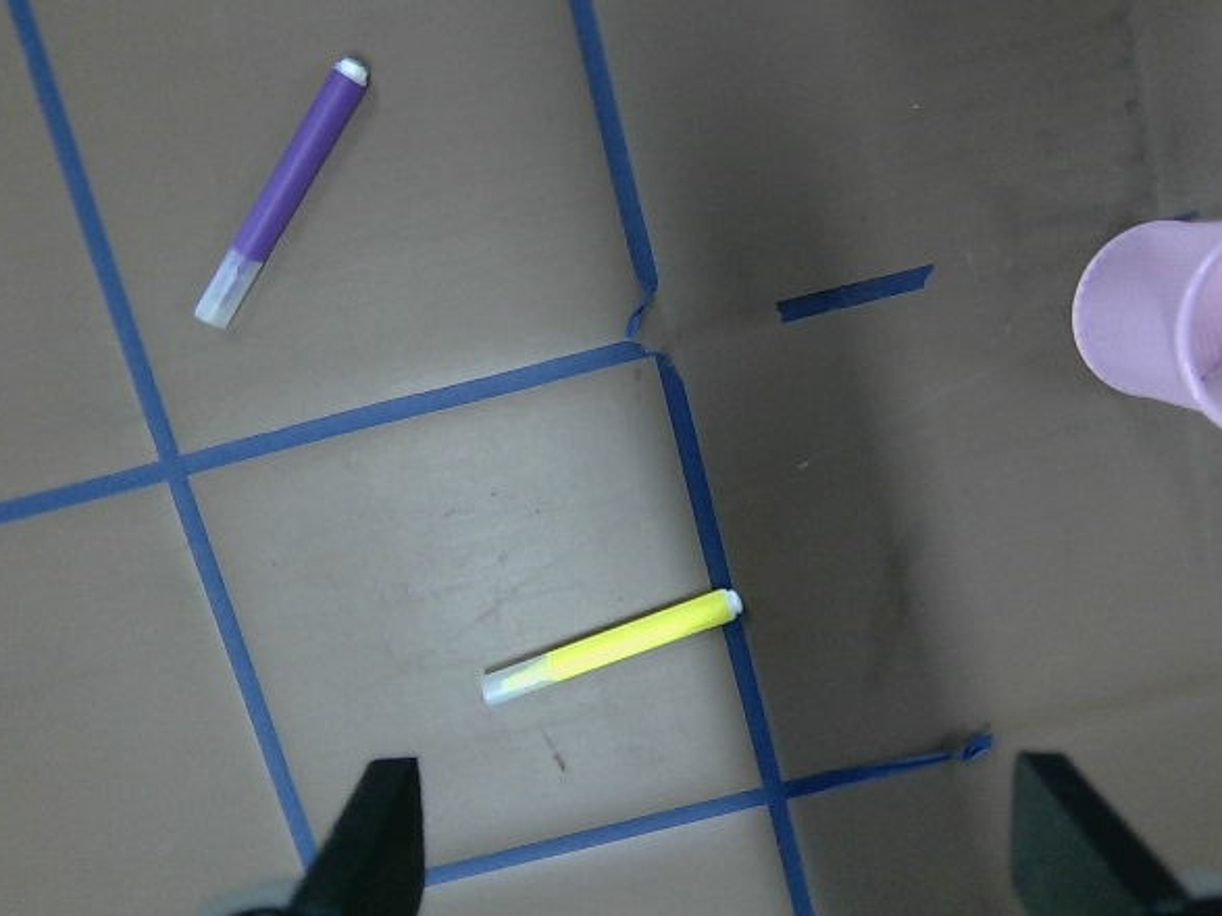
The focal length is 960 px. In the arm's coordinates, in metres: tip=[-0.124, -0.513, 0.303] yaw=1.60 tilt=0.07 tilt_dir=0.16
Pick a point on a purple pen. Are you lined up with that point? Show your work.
Purple pen: pixel (346, 82)
Spot straight below the gripper: (667, 433)
Offset right in the picture ≈ -0.139 m
Offset up in the picture ≈ 0.160 m
Picture right, in the arm's axes = (cos(yaw), sin(yaw)) = (cos(1.60), sin(1.60)) = (-0.029, 1.000)
Picture up, in the arm's axes = (-sin(yaw), cos(yaw)) = (-1.000, -0.029)
Move = offset right * picture right + offset up * picture up = -0.139 * (-0.029, 1.000) + 0.160 * (-1.000, -0.029) = (-0.156, -0.144) m
New position = tip + move = (-0.124, -0.513) + (-0.156, -0.144) = (-0.280, -0.657) m
Length of the move = sqrt((-0.156)^2 + (-0.144)^2) = 0.212 m
Lined up (within 0.02 m)? 0.212 >= 0.02, so no
